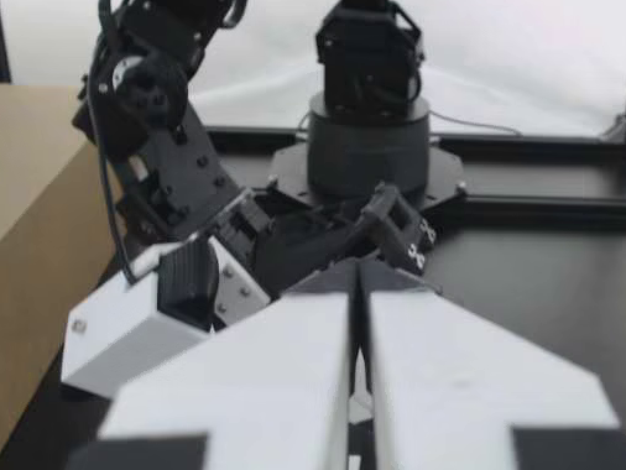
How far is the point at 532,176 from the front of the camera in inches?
33.29

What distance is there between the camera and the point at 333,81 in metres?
0.713

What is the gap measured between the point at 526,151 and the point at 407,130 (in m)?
0.221

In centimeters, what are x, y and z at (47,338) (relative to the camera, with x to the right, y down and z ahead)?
(-18.5, 7.2, 56.6)

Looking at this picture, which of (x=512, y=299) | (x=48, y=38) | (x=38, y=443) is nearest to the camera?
(x=38, y=443)

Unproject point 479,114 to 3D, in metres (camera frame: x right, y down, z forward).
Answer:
(0.211, -0.154, 0.993)

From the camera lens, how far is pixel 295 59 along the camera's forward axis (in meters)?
1.049

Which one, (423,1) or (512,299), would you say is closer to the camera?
(512,299)

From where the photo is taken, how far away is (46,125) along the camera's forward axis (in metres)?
0.641

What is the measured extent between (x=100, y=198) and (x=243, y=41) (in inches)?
16.72

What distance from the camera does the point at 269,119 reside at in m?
1.054

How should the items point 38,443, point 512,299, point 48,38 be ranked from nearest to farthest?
point 38,443
point 512,299
point 48,38

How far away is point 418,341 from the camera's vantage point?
0.078 meters

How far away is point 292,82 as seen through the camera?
1061 millimetres

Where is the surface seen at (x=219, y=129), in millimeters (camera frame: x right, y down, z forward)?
(-108, -123, 925)

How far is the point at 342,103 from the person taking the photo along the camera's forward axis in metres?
0.732

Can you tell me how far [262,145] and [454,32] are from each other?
281 mm

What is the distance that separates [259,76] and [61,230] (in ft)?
1.728

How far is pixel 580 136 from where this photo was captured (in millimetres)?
916

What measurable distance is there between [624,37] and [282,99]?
0.437 m

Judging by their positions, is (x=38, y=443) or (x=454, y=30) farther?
(x=454, y=30)

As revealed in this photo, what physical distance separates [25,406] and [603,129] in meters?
0.720

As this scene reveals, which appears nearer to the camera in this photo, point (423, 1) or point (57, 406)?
point (57, 406)
